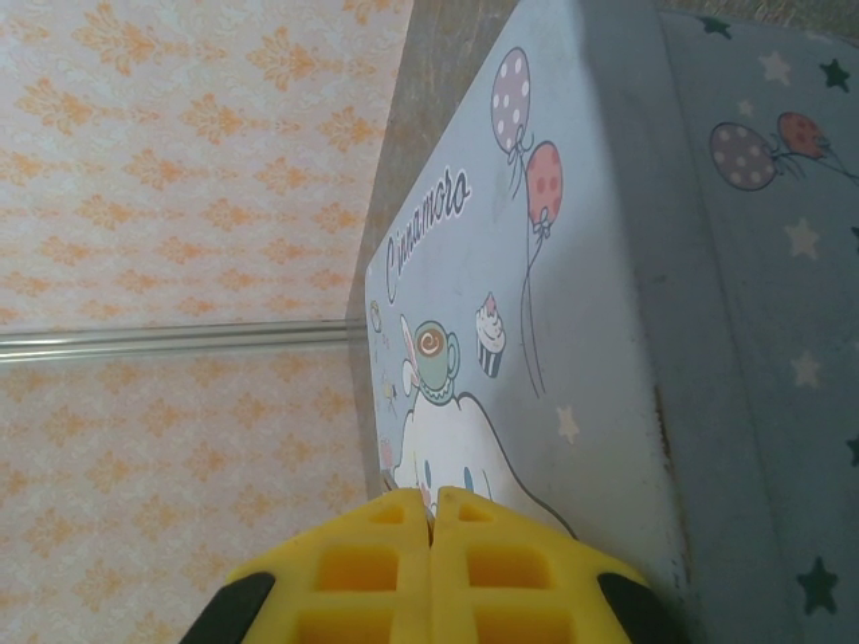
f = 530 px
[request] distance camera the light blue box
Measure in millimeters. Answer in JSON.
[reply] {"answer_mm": 69}
